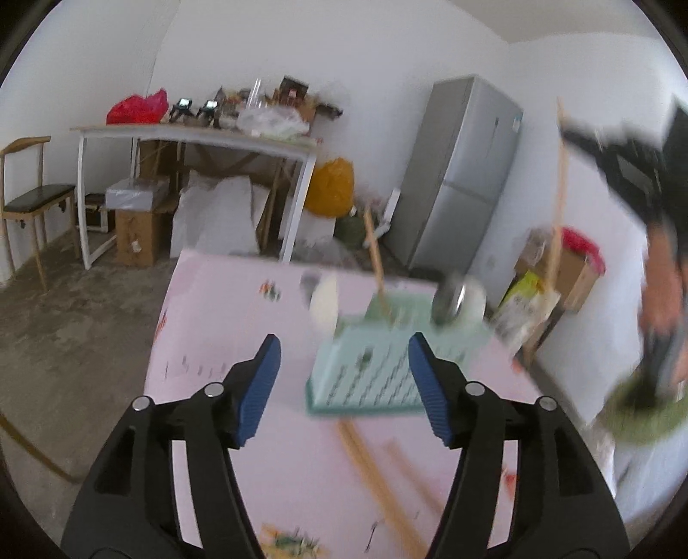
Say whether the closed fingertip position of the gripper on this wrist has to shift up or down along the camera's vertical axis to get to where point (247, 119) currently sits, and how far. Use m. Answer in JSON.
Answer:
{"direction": "up", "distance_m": 0.637}

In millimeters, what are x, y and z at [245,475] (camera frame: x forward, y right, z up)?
(182, -94, -189)

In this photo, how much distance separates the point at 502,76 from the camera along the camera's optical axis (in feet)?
5.807

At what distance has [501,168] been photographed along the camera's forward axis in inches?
67.70

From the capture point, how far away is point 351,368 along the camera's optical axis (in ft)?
0.820

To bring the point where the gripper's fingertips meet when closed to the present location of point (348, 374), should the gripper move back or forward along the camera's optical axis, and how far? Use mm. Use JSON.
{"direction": "forward", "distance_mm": 124}

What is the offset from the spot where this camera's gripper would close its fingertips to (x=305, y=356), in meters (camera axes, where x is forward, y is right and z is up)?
(0.226, -0.056, -0.081)

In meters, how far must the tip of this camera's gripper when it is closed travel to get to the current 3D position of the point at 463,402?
0.070

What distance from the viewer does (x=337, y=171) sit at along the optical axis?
1792 mm

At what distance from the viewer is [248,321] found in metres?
0.379

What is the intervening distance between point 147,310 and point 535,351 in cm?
216.1

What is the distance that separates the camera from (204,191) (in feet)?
3.993

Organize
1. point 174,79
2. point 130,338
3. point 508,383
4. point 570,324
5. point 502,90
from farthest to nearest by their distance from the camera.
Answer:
point 502,90
point 174,79
point 570,324
point 130,338
point 508,383

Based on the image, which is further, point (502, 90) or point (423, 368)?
point (502, 90)

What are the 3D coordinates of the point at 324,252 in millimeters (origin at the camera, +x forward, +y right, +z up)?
(1432, -114, 119)

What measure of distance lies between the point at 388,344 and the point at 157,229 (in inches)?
52.73

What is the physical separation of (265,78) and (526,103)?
2188 millimetres

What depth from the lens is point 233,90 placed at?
1582 millimetres

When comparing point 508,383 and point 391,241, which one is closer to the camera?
point 508,383

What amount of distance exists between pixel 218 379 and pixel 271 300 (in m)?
0.192

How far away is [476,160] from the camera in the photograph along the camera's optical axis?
5.431 feet

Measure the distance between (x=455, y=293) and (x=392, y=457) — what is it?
20.0 centimetres

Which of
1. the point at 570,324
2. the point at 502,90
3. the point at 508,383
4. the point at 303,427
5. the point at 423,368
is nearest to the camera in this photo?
the point at 423,368

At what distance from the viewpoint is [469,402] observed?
0.071 metres

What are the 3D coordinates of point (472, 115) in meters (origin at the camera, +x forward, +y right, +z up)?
(1.467, 0.893, 1.119)

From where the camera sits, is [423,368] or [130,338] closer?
[423,368]

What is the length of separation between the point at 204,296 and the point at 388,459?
1.192 feet
